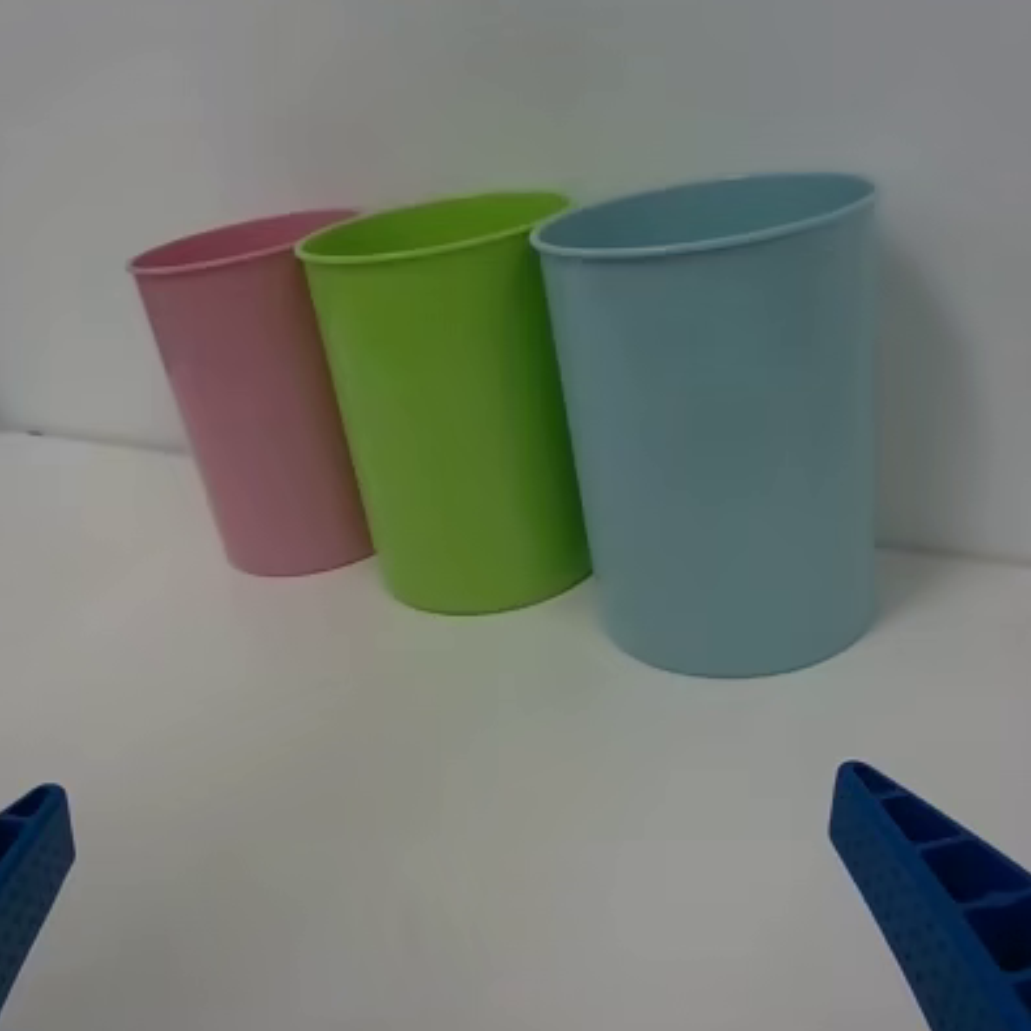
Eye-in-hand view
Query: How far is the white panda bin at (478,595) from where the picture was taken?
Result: I can't tell, because I don't see any white panda bin.
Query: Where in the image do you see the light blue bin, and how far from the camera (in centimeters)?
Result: (719,431), 46.3 cm
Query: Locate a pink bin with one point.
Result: (262,403)
